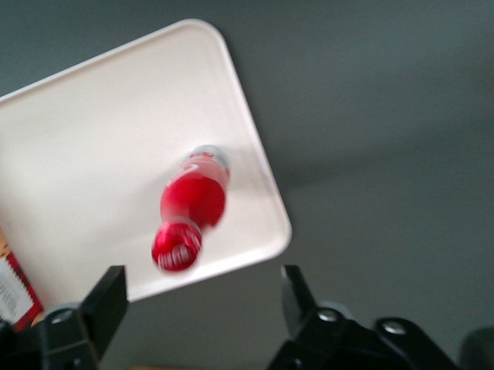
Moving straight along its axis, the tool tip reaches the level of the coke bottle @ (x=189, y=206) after 3 inches.
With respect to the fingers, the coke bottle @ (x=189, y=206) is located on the left.
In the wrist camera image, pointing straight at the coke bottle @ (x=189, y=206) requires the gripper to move up.
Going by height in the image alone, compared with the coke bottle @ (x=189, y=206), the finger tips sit lower.
